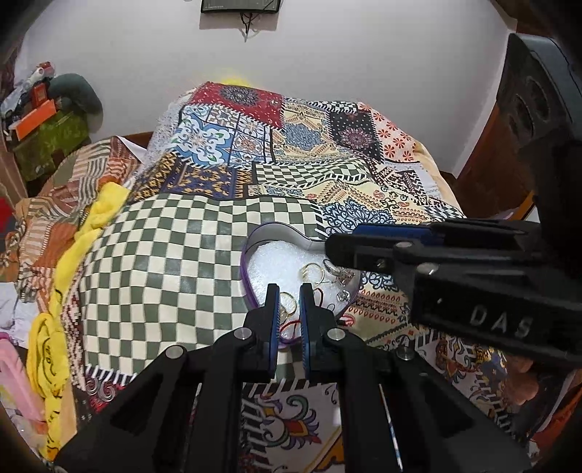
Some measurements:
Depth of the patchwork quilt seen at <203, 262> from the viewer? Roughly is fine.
19 centimeters
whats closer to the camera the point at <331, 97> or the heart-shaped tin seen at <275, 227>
The heart-shaped tin seen at <275, 227>
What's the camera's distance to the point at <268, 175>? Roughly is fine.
35 centimeters
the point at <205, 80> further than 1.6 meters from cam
No
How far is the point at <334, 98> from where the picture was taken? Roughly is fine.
121 centimeters
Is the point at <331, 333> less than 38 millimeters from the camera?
No
